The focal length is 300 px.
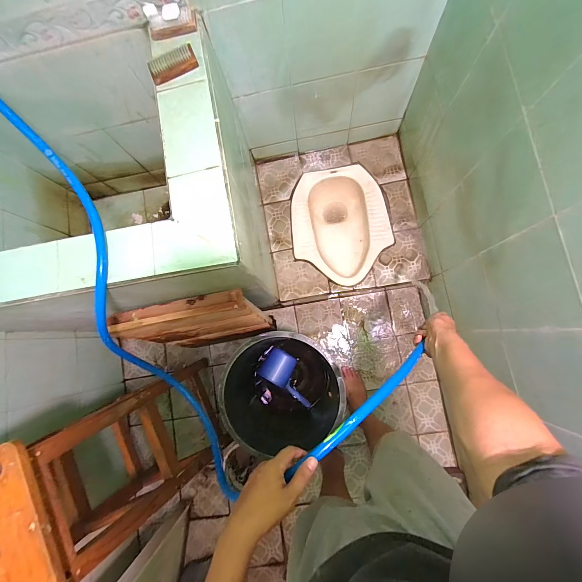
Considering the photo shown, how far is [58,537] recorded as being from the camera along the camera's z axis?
1.695 feet

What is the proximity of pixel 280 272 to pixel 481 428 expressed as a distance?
0.919m

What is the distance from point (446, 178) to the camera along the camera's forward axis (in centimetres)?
91.9

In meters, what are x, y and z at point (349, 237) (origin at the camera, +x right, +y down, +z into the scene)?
(0.250, -0.229, 1.263)

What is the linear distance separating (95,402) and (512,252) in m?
1.508

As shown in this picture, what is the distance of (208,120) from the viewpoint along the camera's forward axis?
0.617 metres

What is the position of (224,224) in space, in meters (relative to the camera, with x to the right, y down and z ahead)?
(-0.130, -0.129, 0.576)

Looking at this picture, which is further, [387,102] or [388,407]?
[388,407]

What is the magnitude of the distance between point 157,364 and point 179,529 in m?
0.659

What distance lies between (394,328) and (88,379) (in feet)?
4.194

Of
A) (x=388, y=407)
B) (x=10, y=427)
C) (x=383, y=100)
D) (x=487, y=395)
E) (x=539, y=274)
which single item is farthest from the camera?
(x=388, y=407)

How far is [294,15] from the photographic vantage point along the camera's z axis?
72.9 centimetres

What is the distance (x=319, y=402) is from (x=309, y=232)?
694 millimetres

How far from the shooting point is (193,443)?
1.368 m

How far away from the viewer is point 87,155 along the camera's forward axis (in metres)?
1.097

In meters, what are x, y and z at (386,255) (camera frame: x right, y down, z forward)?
(0.380, -0.141, 1.171)

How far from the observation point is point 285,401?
129.5 centimetres

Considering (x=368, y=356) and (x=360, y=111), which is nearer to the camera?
(x=360, y=111)

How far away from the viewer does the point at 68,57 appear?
29.45 inches

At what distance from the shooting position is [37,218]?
1.120m

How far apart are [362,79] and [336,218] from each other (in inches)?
19.87

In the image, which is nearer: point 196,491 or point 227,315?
point 227,315

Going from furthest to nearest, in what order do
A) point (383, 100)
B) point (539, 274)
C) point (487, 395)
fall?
1. point (383, 100)
2. point (539, 274)
3. point (487, 395)
